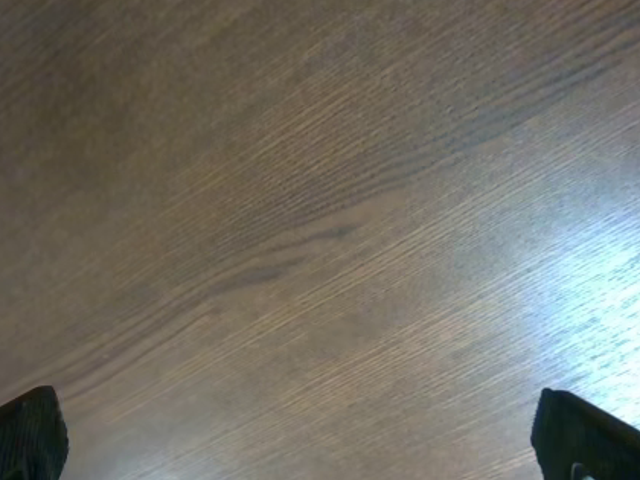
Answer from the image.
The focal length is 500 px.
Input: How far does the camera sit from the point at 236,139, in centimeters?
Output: approximately 28.3 centimeters
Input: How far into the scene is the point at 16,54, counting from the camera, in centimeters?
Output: approximately 27.8 centimeters
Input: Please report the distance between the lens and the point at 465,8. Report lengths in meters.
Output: approximately 0.262 meters
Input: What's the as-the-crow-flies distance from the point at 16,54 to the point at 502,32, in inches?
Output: approximately 10.8 inches
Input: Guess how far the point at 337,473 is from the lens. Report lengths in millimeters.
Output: approximately 329 millimeters
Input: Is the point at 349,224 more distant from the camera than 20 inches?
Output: no
